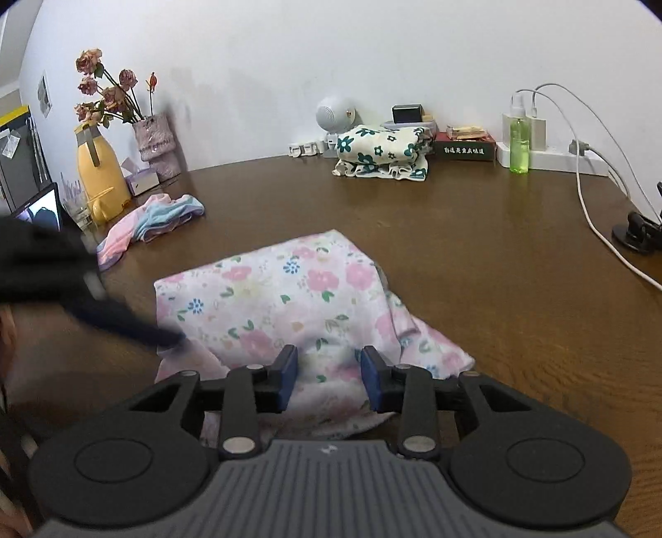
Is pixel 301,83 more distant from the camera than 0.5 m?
yes
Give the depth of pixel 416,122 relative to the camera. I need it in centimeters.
Pixel 416,122 sits about 51.1 cm away.
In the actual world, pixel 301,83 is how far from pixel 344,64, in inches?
Estimated: 4.8 in.
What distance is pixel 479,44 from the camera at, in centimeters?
40.2 cm, roughly.
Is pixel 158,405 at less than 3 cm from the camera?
no
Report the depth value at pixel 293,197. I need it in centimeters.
About 44.9 cm from the camera.
